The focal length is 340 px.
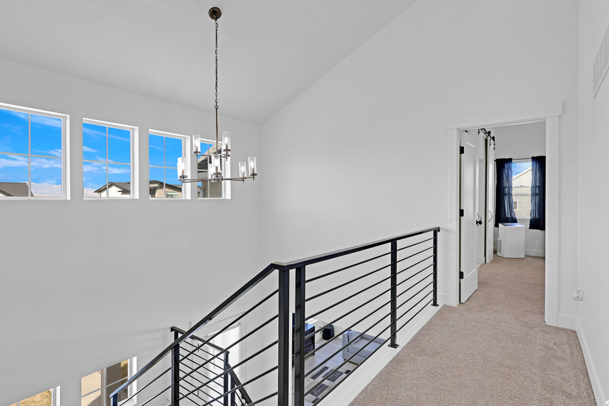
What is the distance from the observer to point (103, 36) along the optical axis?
3.28 metres

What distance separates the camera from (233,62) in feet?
13.7

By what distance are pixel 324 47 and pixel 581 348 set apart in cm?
408

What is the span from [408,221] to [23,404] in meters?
4.62

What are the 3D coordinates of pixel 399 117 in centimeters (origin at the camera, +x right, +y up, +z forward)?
(117, 106, 421)

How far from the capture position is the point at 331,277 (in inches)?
195

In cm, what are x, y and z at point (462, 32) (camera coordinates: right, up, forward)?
(174, 188, 373)

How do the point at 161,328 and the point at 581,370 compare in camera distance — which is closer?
the point at 581,370

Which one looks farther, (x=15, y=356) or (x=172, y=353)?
(x=15, y=356)

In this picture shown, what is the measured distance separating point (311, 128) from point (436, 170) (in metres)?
2.02

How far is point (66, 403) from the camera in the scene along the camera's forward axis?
373cm

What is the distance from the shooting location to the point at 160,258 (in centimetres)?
454

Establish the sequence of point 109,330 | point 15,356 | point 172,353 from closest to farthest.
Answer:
point 172,353 → point 15,356 → point 109,330

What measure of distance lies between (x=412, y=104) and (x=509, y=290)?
2.64m

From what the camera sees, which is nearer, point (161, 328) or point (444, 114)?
point (444, 114)

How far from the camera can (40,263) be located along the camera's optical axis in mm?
3491

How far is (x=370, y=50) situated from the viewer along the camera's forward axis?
14.6 feet

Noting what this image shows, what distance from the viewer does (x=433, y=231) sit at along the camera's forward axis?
372 cm

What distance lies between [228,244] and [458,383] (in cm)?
398

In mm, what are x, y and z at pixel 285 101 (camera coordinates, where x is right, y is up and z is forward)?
(-300, 1605, 5341)

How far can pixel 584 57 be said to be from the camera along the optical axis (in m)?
2.74

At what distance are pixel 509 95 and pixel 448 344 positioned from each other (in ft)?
8.29

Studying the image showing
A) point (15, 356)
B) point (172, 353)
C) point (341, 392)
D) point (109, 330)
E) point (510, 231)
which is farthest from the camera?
point (510, 231)
